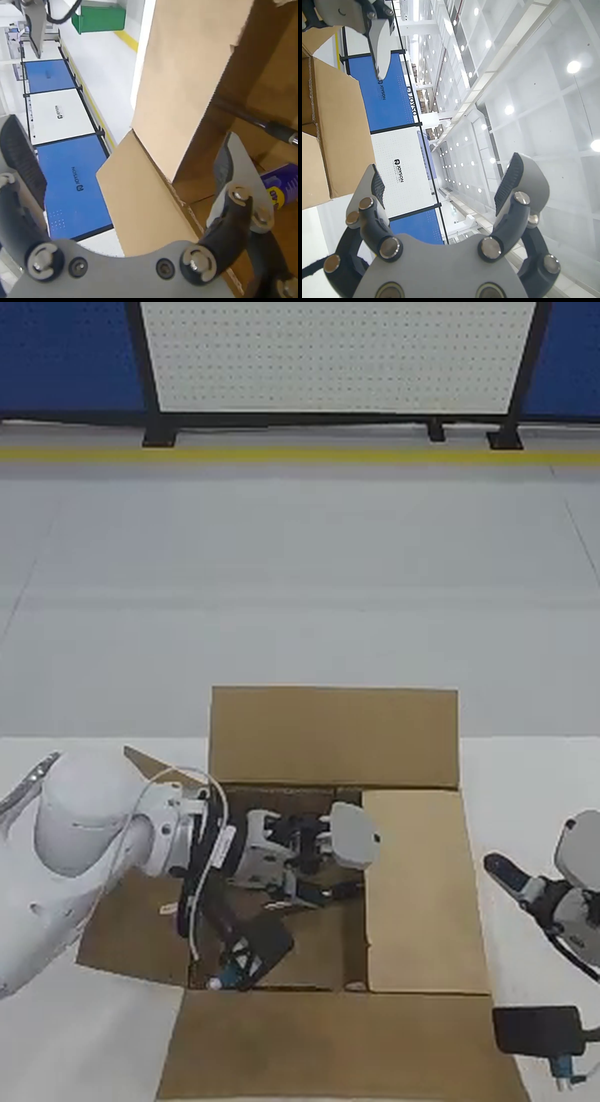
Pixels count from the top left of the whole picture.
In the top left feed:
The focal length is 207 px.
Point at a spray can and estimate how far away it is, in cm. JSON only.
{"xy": [284, 186], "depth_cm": 23.3}
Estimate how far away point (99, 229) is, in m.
2.280
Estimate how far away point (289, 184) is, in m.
0.235
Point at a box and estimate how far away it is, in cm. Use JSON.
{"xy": [193, 67], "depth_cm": 19.4}
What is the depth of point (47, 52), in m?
5.080
